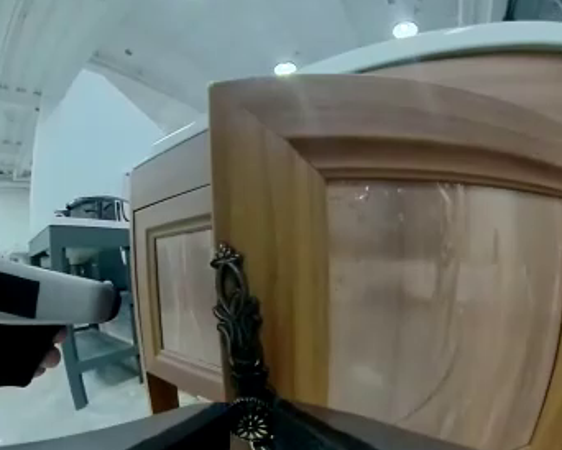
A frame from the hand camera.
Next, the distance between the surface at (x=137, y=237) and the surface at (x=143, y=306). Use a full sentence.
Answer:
Taking depth into account, the surface at (x=137, y=237) and the surface at (x=143, y=306) are 0.115m apart.
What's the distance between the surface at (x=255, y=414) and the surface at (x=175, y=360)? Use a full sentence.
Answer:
distance from the surface at (x=255, y=414) to the surface at (x=175, y=360) is roughly 0.287m
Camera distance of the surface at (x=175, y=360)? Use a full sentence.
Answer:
In camera coordinates, the surface at (x=175, y=360) has a depth of 0.304m.
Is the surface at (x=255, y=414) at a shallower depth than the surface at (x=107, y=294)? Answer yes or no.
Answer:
yes
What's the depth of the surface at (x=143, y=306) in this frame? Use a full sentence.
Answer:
The image puts the surface at (x=143, y=306) at a depth of 0.342m.
